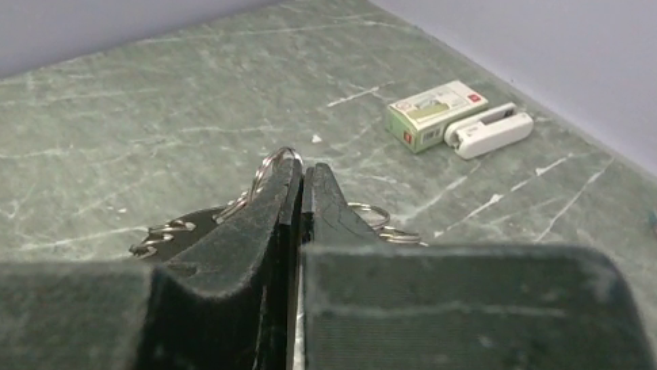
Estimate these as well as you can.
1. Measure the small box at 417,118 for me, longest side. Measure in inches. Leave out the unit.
4.8
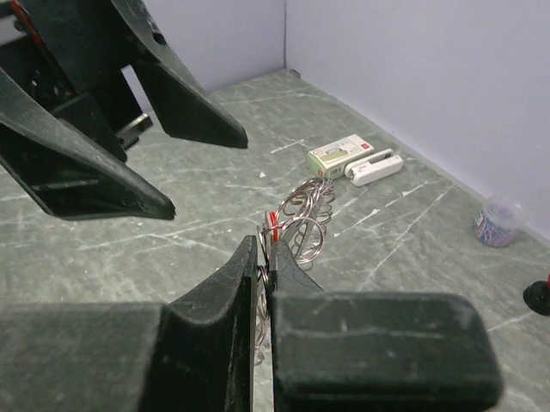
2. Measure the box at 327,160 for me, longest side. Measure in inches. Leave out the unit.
4.6
